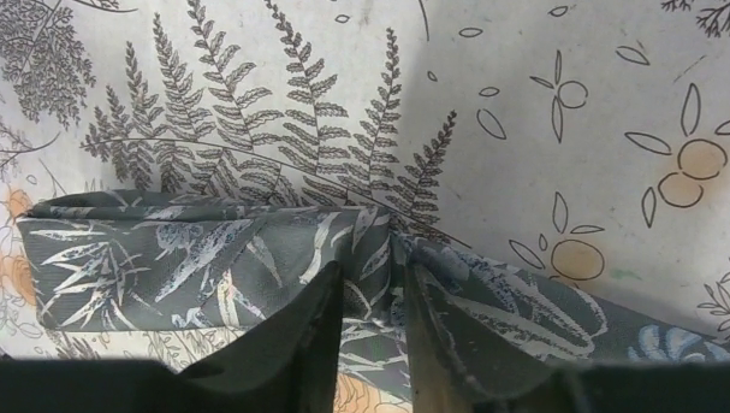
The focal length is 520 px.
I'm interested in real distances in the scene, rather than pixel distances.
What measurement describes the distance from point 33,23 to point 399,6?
16.1 centimetres

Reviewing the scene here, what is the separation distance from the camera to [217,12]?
0.544 feet

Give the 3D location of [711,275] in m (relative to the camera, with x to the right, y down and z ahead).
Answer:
(0.081, 0.016, 0.118)

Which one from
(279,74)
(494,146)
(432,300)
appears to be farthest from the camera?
(279,74)

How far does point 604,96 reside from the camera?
0.120m

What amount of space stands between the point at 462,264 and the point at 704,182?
0.062 metres

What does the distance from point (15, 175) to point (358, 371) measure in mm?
190

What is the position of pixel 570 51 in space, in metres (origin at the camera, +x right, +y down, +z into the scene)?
(0.048, -0.036, 0.121)

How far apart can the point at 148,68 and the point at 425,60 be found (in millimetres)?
105

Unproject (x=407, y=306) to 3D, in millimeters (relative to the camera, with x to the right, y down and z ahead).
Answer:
(12, 28, 147)

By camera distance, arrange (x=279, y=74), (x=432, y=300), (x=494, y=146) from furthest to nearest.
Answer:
(x=279, y=74) → (x=494, y=146) → (x=432, y=300)

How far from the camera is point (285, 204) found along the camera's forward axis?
0.172 m

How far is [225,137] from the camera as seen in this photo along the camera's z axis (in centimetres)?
17.7

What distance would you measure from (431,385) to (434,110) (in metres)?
0.076

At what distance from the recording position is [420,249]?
0.493ft

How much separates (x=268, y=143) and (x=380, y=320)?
67mm

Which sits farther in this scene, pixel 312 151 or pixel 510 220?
pixel 312 151

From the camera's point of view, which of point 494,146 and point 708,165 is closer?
point 708,165

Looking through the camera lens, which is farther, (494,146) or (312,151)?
(312,151)

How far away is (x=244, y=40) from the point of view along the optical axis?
0.163 meters

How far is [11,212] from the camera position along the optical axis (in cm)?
25.3

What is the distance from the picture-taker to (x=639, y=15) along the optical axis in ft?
0.369

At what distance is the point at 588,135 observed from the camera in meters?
0.123
